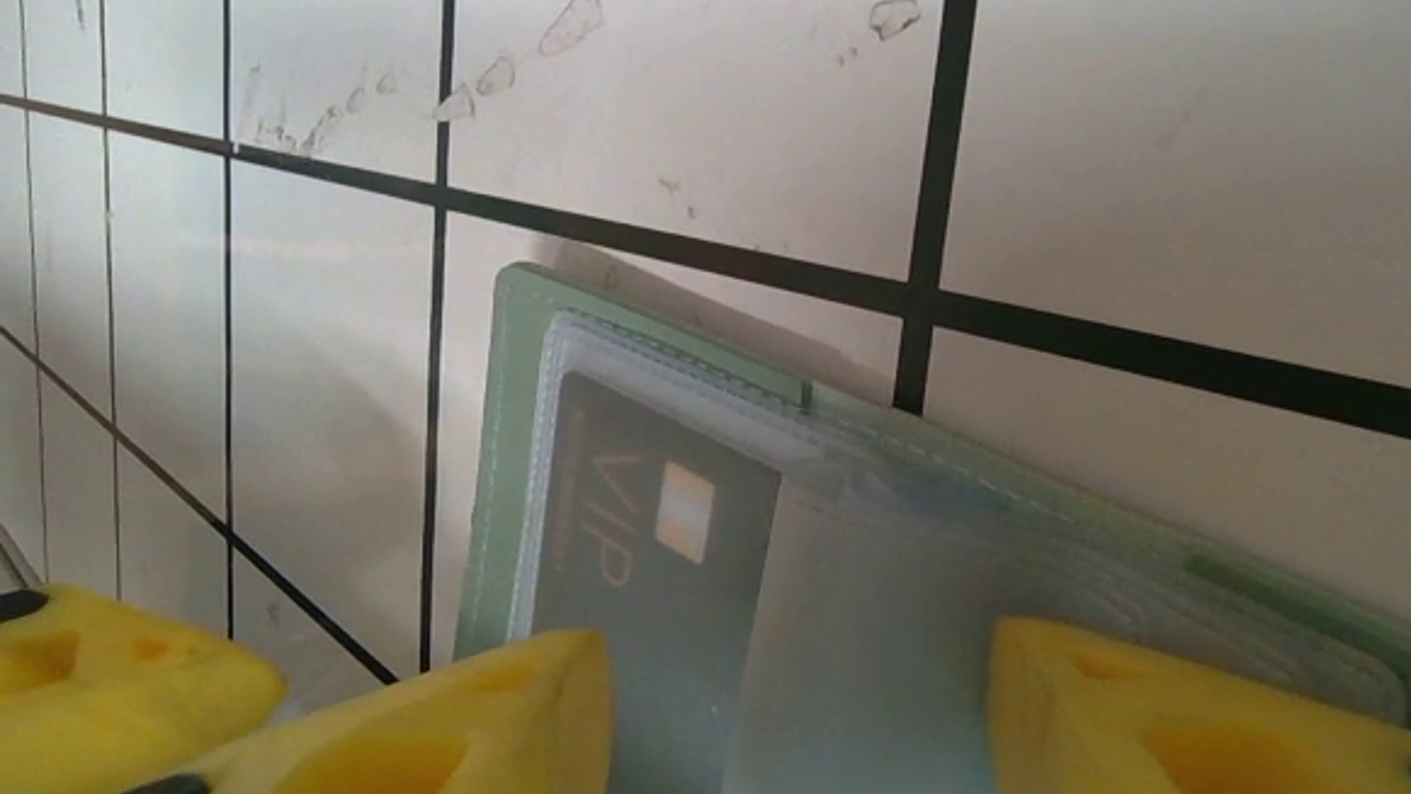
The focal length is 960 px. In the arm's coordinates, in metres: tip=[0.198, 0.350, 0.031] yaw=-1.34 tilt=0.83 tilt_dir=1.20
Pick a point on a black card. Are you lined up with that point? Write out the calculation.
Black card: at (642, 530)
Going straight down, the gripper lands at: (868, 642)
Gap right in the picture ≈ -0.036 m
Gap up in the picture ≈ 0.006 m
Picture right, in the arm's axes = (cos(yaw), sin(yaw)) = (cos(-1.34), sin(-1.34)) = (0.229, -0.973)
Picture up, in the arm's axes = (-sin(yaw), cos(yaw)) = (0.973, 0.229)
Move = gap right × picture right + gap up × picture up = -0.036 × (0.229, -0.973) + 0.006 × (0.973, 0.229) = (-0.002, 0.036) m
Goal = tip + move = (0.198, 0.350) + (-0.002, 0.036) = (0.196, 0.386) m
Length of the move = √((-0.002)² + 0.036²) = 0.036 m
Lined up (within 0.02 m)? 0.036 ≥ 0.02, so no
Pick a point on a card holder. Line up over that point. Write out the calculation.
Card holder: at (501, 457)
Going straight down, the gripper lands at: (868, 642)
Gap right in the picture ≈ -0.068 m
Gap up in the picture ≈ 0.013 m
Picture right, in the arm's axes = (cos(yaw), sin(yaw)) = (cos(-1.34), sin(-1.34)) = (0.229, -0.973)
Picture up, in the arm's axes = (-sin(yaw), cos(yaw)) = (0.973, 0.229)
Move = gap right × picture right + gap up × picture up = -0.068 × (0.229, -0.973) + 0.013 × (0.973, 0.229) = (-0.003, 0.069) m
Goal = tip + move = (0.198, 0.350) + (-0.003, 0.069) = (0.195, 0.419) m
Length of the move = √((-0.003)² + 0.069²) = 0.069 m
Lined up to begin with (within 0.02 m)? 0.069 ≥ 0.02, so no
